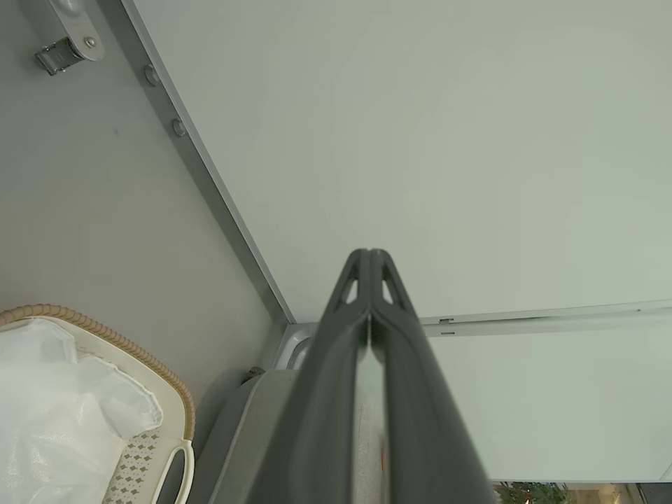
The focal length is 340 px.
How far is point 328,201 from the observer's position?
0.72 m

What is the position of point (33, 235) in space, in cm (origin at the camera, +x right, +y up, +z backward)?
(-41.4, 2.3, -47.6)

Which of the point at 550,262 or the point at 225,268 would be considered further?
the point at 225,268

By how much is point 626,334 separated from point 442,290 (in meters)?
0.46

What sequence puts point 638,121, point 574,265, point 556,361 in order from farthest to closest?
point 556,361 → point 574,265 → point 638,121

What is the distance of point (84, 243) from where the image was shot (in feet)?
1.78

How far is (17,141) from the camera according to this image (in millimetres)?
475

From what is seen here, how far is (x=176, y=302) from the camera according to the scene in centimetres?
69.9

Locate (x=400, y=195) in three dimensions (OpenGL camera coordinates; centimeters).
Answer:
(13.3, 11.4, -68.3)

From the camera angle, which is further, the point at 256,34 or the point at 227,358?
the point at 227,358

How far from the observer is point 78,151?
0.56 meters

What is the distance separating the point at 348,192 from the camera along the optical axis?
697mm

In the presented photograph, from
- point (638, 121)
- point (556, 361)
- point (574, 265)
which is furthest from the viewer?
point (556, 361)

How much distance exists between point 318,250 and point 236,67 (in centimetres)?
39.1

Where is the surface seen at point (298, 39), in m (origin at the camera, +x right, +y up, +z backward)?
(-0.060, 0.348, -0.565)

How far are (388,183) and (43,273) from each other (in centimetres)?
57.0

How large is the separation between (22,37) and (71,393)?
50.7 cm

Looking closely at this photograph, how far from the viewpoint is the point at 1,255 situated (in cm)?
43.5

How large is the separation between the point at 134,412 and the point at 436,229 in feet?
1.99

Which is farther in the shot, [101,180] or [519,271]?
[519,271]

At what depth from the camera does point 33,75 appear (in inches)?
19.99

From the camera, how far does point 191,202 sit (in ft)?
2.59

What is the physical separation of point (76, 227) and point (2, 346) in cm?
25.4
